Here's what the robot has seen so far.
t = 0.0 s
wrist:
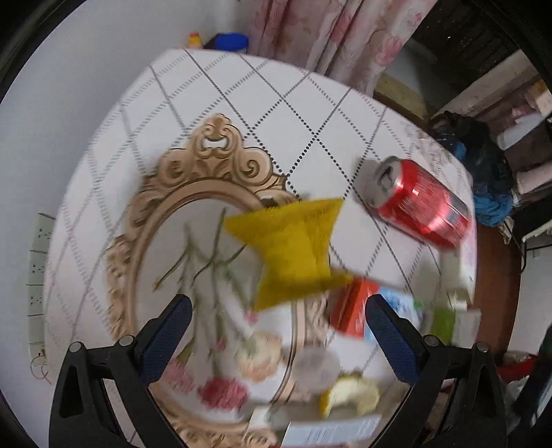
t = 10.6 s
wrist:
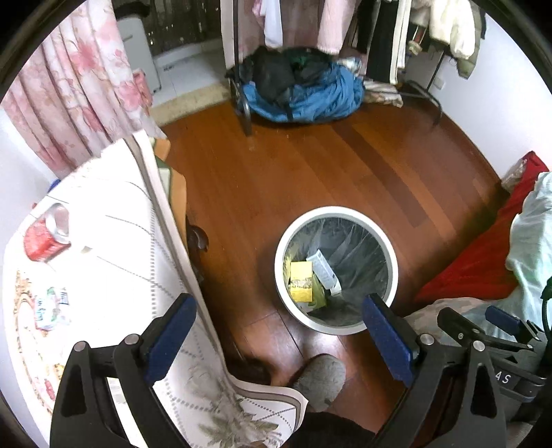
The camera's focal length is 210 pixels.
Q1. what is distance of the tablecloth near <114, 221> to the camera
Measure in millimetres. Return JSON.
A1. {"result_mm": 219}

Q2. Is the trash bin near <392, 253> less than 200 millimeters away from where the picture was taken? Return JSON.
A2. {"result": false}

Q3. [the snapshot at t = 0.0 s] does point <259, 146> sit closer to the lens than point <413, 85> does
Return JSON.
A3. {"result": true}

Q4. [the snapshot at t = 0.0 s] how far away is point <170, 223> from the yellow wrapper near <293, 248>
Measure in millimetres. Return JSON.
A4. {"result_mm": 89}

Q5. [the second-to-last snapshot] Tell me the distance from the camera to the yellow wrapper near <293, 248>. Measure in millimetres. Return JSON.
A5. {"result_mm": 147}

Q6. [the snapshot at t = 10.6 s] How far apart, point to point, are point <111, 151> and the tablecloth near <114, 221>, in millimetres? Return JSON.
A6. {"result_mm": 165}

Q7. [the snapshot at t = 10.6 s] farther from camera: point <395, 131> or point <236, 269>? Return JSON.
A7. {"result": "point <395, 131>"}

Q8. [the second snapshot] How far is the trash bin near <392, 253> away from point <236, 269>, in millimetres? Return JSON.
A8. {"result_mm": 453}

